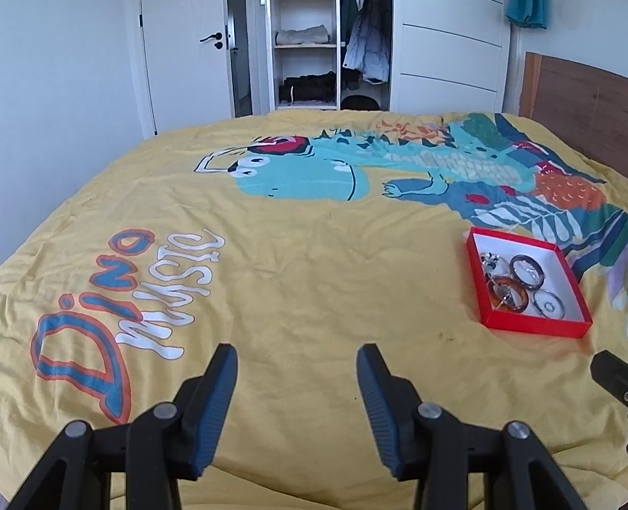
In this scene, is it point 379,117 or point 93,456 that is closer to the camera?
point 93,456

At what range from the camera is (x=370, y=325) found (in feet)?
1.289

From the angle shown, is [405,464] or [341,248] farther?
[341,248]

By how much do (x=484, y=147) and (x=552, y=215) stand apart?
505mm

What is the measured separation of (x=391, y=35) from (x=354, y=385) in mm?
1739

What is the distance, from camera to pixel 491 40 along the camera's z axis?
128.5 cm

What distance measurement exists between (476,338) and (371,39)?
1.658 m

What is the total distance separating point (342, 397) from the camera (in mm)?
307

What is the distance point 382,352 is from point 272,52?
1.624 m

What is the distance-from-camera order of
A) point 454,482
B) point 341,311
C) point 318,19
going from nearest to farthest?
point 454,482 → point 341,311 → point 318,19

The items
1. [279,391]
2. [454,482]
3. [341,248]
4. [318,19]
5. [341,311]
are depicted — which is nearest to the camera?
[454,482]

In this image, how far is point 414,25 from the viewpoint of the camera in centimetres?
128.9

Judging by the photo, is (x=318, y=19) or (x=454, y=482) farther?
(x=318, y=19)

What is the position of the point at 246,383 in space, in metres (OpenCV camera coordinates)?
(-0.072, 0.139, 0.315)

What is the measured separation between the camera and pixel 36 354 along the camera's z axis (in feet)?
1.011

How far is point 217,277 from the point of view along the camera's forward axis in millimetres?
460

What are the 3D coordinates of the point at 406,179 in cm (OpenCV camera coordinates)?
(23.1, -18.9, 74.6)

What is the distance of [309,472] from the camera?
23.7cm

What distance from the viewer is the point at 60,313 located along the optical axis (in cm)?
37.6

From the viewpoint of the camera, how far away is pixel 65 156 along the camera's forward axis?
1324mm

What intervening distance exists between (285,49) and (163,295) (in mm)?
1928

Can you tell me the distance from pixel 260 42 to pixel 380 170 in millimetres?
1256

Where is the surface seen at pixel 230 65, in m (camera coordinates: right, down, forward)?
(-0.510, -1.205, 1.673)
